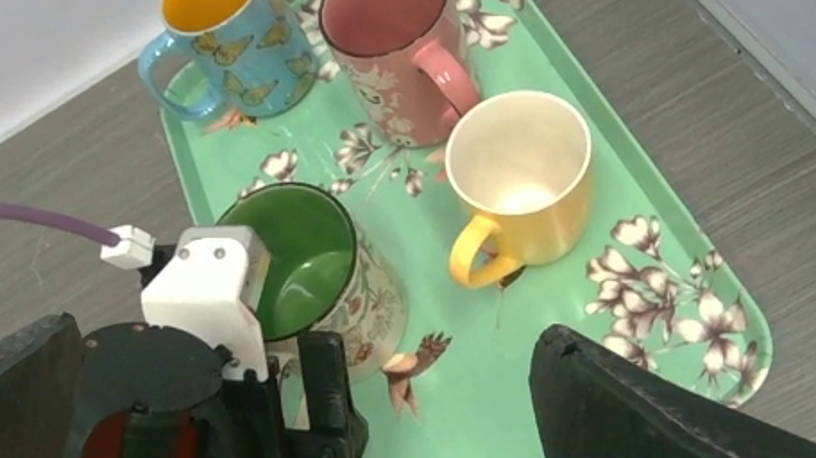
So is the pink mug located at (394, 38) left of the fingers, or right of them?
right
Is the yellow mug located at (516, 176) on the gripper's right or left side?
right
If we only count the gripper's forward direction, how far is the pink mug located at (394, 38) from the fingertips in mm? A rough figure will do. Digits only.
351
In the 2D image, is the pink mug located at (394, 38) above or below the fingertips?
above
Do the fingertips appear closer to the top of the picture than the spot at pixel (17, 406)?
yes
